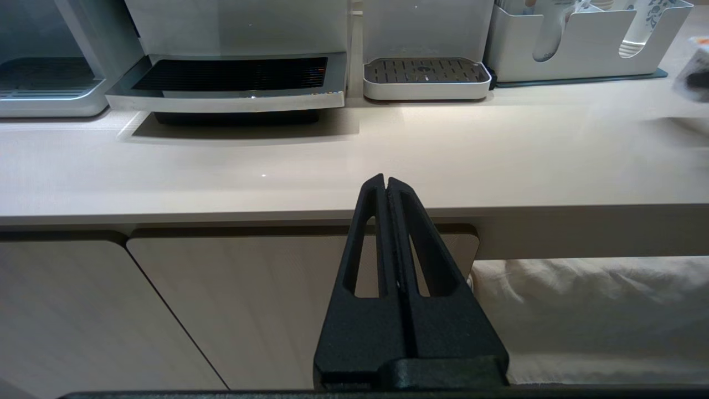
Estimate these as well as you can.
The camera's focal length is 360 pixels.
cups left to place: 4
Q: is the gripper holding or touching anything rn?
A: No, the jaws are closed with nothing visible between them.
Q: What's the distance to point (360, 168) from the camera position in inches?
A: 16.8
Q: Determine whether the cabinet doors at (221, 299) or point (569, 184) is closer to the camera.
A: point (569, 184)
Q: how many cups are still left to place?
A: 4 cups
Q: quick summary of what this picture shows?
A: A black gripper points toward a pale counter with appliances with drip trays and a white holder along the back, and cabinet fronts and a pale bag-like item below.
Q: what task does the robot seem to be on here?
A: Unclear, maybe approaching a counter
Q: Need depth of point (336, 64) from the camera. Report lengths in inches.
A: 19.6
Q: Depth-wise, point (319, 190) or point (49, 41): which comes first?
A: point (319, 190)
